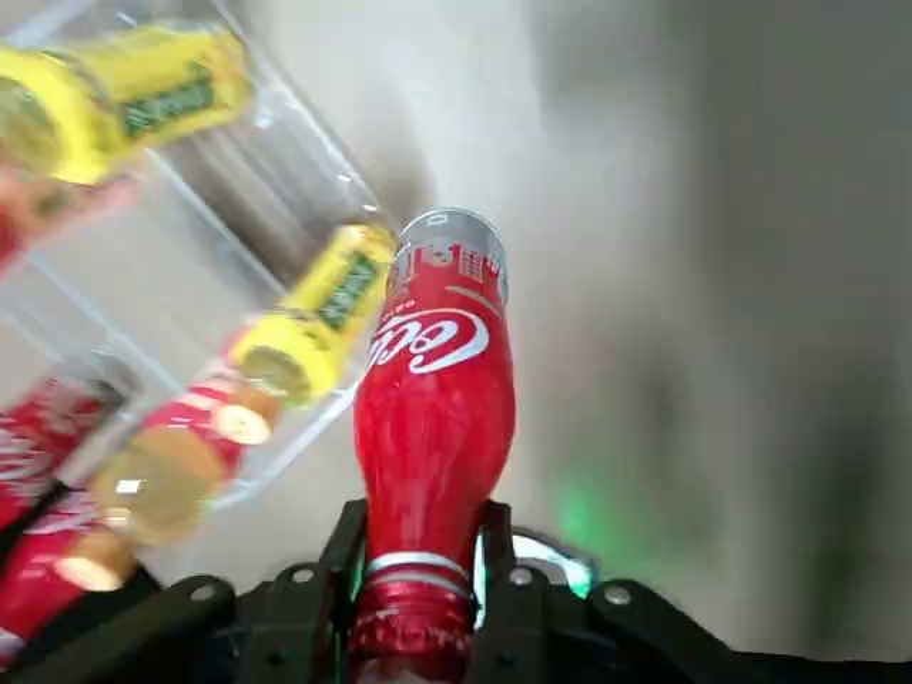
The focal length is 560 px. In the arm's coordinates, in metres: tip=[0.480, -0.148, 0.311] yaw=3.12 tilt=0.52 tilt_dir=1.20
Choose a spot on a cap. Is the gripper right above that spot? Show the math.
Cap: pixel (100, 562)
Going straight down, the gripper lands at: (534, 176)
Offset right in the picture: about -0.189 m
Offset up in the picture: about -0.119 m
Picture right, in the arm's axes = (cos(yaw), sin(yaw)) = (cos(3.12), sin(3.12)) = (-1.000, 0.022)
Picture up, in the arm's axes = (-sin(yaw), cos(yaw)) = (-0.022, -1.000)
Move = offset right * picture right + offset up * picture up = -0.189 * (-1.000, 0.022) + (-0.119) * (-0.022, -1.000) = (0.192, 0.115) m
Target = tip + move = (0.480, -0.148) + (0.192, 0.115) = (0.672, -0.033) m
Length of the move = sqrt(0.192^2 + 0.115^2) = 0.224 m
Lined up (within 0.02 m)? 0.224 >= 0.02, so no
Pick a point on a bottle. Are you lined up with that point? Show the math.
Bottle: pixel (435, 405)
Going straight down, the gripper lands at: (534, 176)
Offset right in the picture: about 0.001 m
Offset up in the picture: about 0.039 m (measured parallel to the ground, though from here the point appears below the landing spot)
Picture right, in the arm's axes = (cos(yaw), sin(yaw)) = (cos(3.12), sin(3.12)) = (-1.000, 0.022)
Picture up, in the arm's axes = (-sin(yaw), cos(yaw)) = (-0.022, -1.000)
Move = offset right * picture right + offset up * picture up = 0.001 * (-1.000, 0.022) + 0.039 * (-0.022, -1.000) = (-0.002, -0.039) m
Target = tip + move = (0.480, -0.148) + (-0.002, -0.039) = (0.478, -0.187) m
Length of the move = sqrt((-0.002)^2 + (-0.039)^2) = 0.039 m
Lined up (within 0.02 m)? 0.039 >= 0.02, so no
